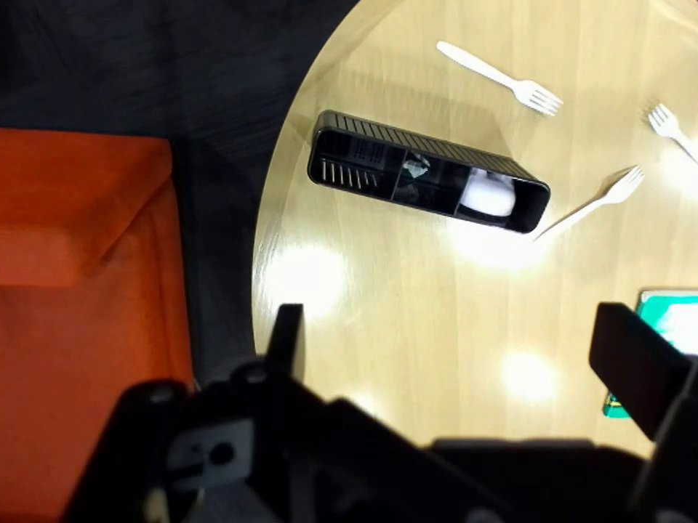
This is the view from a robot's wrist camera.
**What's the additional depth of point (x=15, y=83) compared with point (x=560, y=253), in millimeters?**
347mm

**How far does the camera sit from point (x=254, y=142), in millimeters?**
1152mm

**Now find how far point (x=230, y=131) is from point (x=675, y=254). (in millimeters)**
854mm

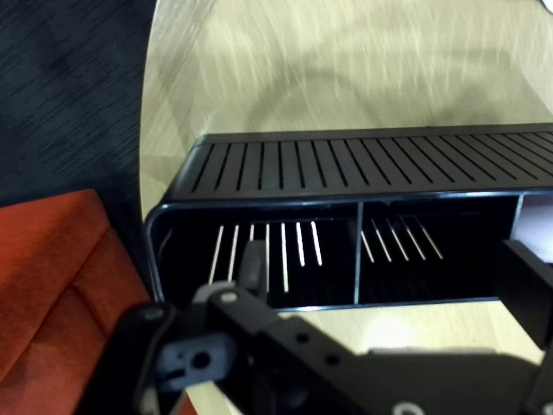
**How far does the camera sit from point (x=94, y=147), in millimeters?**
817mm

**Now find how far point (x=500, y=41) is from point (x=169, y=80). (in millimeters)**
211mm

